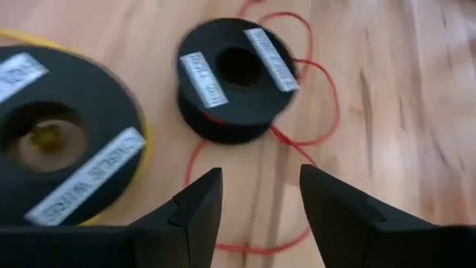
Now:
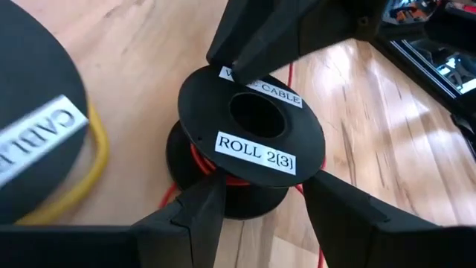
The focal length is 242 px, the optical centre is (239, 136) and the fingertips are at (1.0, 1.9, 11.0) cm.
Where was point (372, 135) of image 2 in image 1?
[397, 77]
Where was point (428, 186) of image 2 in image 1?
[460, 120]
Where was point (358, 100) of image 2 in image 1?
[383, 41]
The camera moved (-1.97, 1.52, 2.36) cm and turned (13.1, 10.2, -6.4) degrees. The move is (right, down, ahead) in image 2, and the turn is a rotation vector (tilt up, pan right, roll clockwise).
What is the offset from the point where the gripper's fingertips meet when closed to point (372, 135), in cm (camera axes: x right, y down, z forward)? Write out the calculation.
Same point in image 1: (397, 77)
Lens distortion: small
Without the rotation = (397, 77) rotated by (-13.1, -10.2, 6.4) degrees = (341, 150)
Parallax in x = 341 - 372 = -31 px
Pixels from centre = 341 - 239 = 102 px
Depth = (focal length * move right - pixels from centre * move ahead) / parallax = (242 * (-1.97) - 102 * 2.36) / (-31) = (-476.74 - 240.72) / (-31) = -717.46 / (-31) = 23.1 cm
Right of the camera ≈ 12.8 cm
Down from the camera ≈ 0.0 cm
From the fingertips = (right, down, depth) - fingertips = (12.8, 0.0, 23.1) - (1.0, 1.9, 11.0) = (11.8, -1.9, 12.1) cm
Between the fingers? no
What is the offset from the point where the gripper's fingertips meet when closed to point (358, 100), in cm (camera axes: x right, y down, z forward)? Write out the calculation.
Same point in image 1: (383, 41)
Lens distortion: small
Without the rotation = (383, 41) rotated by (-13.1, -10.2, 6.4) degrees = (330, 118)
Parallax in x = 330 - 358 = -28 px
Pixels from centre = 330 - 239 = 91 px
Depth = (focal length * move right - pixels from centre * move ahead) / parallax = (242 * (-1.97) - 91 * 2.36) / (-28) = (-476.74 - 214.76) / (-28) = -691.5 / (-28) = 24.7 cm
Right of the camera = (x - centre x) * depth / focal length = (358 - 239) * 24.7 / 242 = 12.1 cm
Down from the camera = (y - centre y) * depth / focal length = (100 - 136) * 24.7 / 242 = -3.7 cm
From the fingertips = (right, down, depth) - fingertips = (12.1, -3.7, 24.7) - (1.0, 1.9, 11.0) = (11.1, -5.6, 13.7) cm
Between the fingers? no
